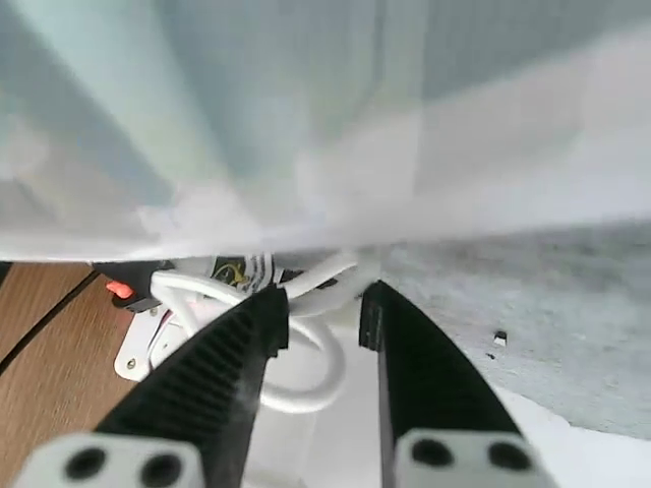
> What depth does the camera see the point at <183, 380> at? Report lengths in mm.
That's 91 mm.
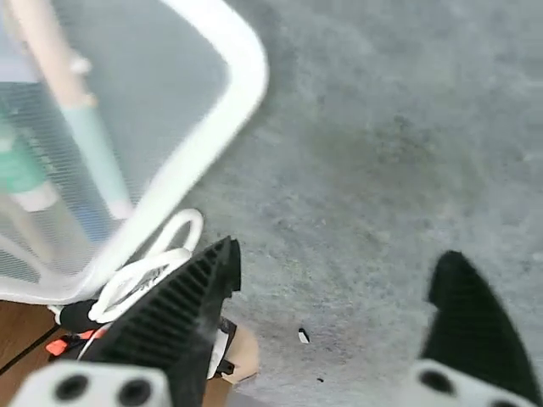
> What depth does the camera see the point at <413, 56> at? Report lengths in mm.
That's 124 mm.
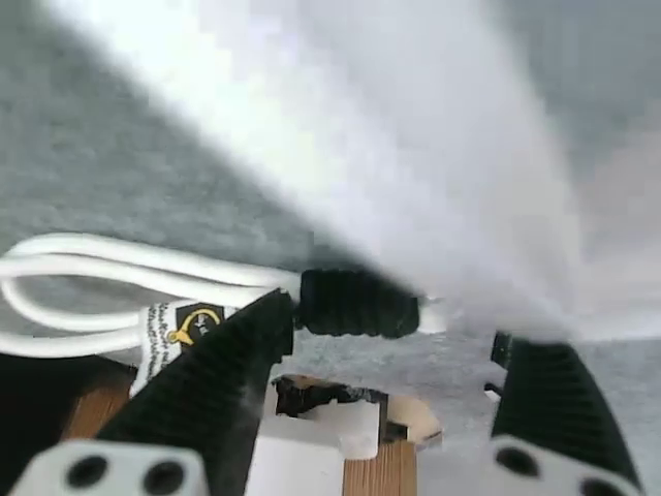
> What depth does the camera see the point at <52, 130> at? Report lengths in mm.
That's 101 mm.
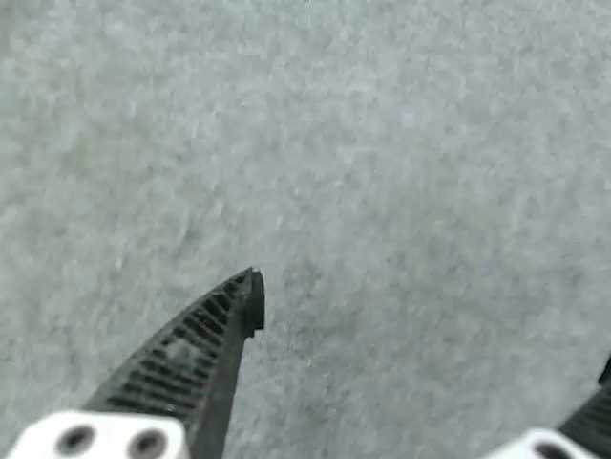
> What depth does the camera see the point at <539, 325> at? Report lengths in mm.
That's 205 mm.
